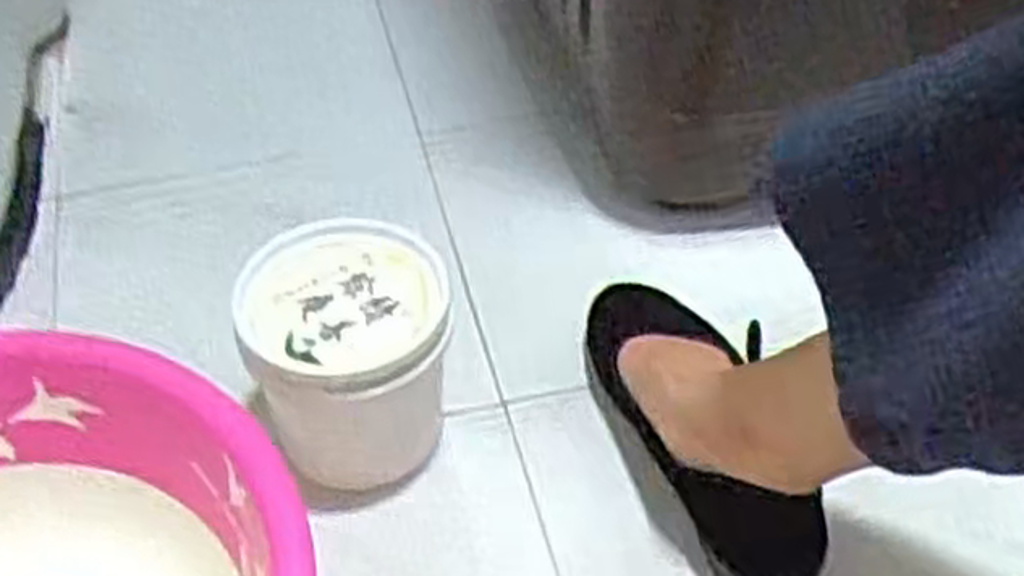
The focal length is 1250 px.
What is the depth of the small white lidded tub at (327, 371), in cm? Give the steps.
Opposite edges: (339, 217), (339, 491)
Physical size ≈ 16.8 cm
Apparent size = 491 - 217 = 274 px
Distance = focal length × physical size / apparent size = 1250 × 16.8 / 274 = 76.6 cm
